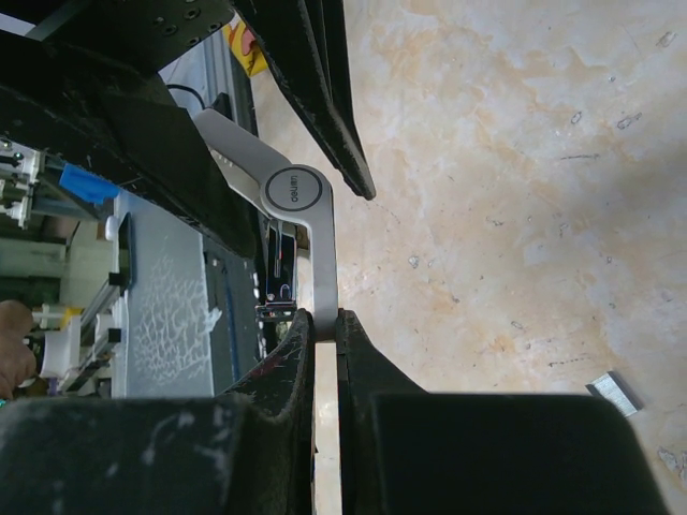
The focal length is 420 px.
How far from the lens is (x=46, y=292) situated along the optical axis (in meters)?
4.850

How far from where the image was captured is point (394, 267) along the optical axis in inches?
12.17

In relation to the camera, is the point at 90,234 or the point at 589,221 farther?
the point at 90,234

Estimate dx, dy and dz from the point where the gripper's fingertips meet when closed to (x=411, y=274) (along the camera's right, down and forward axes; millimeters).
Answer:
(52, -11, 148)

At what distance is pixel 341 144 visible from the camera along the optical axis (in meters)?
0.130

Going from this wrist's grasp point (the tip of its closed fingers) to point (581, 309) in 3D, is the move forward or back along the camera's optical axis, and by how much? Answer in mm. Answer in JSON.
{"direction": "forward", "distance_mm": 61}

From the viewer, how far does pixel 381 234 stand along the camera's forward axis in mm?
323

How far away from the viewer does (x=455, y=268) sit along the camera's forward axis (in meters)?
0.269

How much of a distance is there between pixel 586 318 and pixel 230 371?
1.229 feet

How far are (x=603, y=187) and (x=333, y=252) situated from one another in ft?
0.503

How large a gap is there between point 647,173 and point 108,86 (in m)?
0.225

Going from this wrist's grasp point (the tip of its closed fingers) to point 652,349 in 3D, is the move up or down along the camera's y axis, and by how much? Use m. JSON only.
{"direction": "down", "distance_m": 0.019}

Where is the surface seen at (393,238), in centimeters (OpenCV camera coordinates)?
(3.7, -1.7, 31.3)

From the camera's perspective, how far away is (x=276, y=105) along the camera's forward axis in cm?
47.1

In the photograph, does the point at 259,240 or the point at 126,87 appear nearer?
the point at 126,87

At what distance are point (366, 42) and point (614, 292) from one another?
0.283m

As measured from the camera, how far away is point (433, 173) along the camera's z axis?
0.291 m

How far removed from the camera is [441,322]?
27.3 centimetres

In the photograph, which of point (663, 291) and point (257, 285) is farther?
point (257, 285)

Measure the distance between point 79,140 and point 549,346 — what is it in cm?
22.3

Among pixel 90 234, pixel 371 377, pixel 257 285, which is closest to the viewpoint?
pixel 371 377

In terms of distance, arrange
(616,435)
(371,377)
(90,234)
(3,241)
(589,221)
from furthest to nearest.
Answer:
(90,234), (3,241), (589,221), (371,377), (616,435)

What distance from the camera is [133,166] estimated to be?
0.124 m

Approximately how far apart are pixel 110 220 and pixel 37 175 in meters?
2.501

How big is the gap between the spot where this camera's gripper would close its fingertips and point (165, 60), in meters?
0.113

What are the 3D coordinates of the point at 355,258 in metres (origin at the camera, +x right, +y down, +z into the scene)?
(0.010, -0.002, 0.343)

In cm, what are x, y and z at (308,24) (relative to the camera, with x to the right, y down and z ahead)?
(-0.9, -5.9, 10.3)
